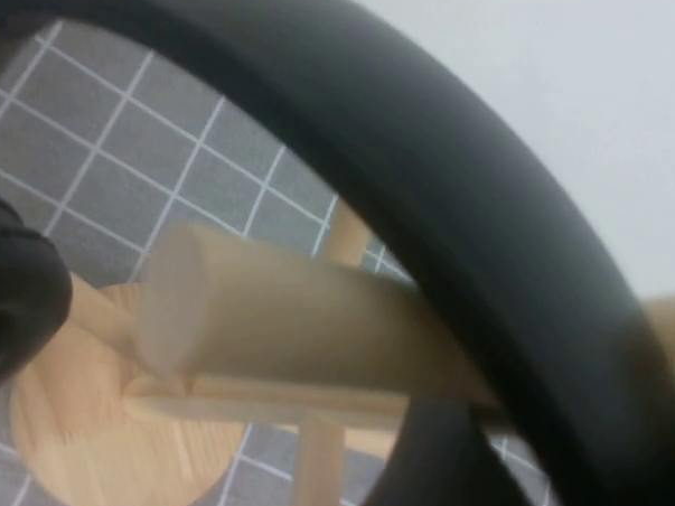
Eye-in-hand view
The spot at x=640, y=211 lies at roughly 67.9 centimetres from the camera.
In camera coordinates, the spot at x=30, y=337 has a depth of 18.7 centimetres.
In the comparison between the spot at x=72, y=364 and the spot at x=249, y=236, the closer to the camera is the spot at x=72, y=364.
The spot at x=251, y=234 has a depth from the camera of 42.3 centimetres.
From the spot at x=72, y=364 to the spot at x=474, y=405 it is 28.5 centimetres.
